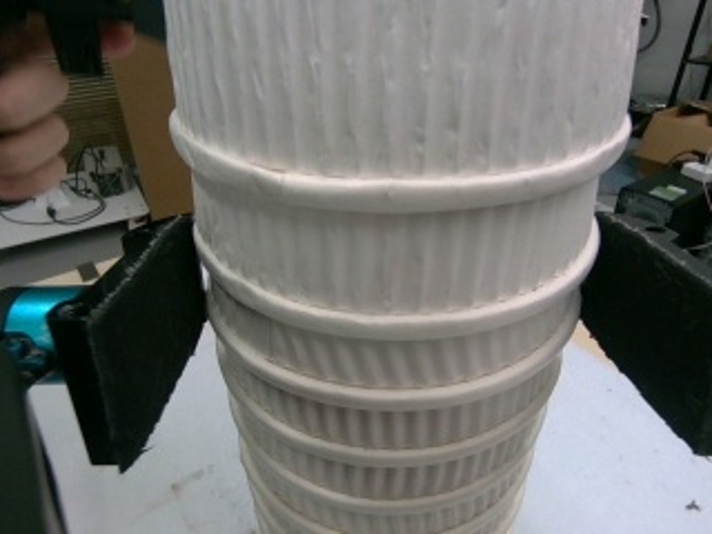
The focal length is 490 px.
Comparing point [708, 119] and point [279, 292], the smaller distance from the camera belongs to point [279, 292].
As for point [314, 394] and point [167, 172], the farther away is point [167, 172].
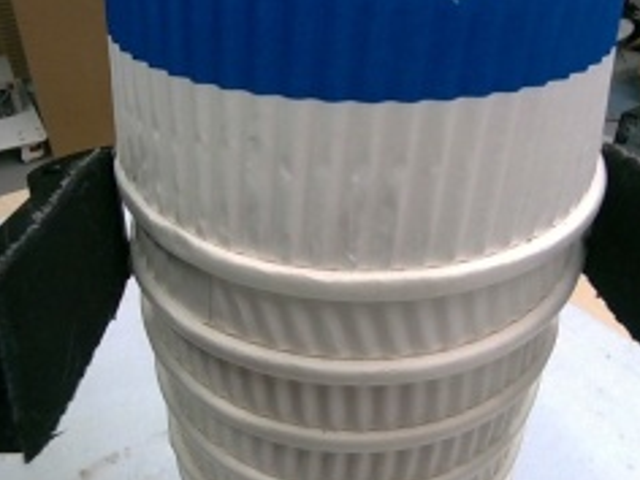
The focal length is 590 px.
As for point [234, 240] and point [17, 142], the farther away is point [17, 142].
